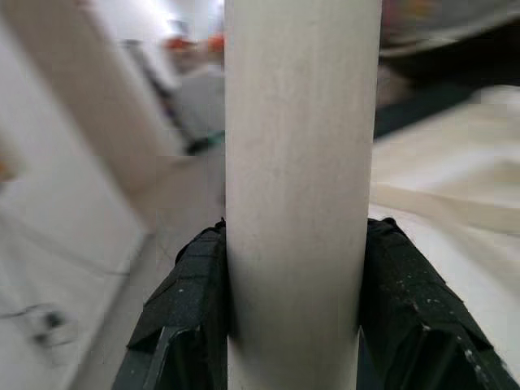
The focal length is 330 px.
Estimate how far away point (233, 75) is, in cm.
7.0
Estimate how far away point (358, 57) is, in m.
0.064
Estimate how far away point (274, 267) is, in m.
0.069
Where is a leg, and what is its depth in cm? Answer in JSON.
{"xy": [301, 186], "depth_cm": 6.5}
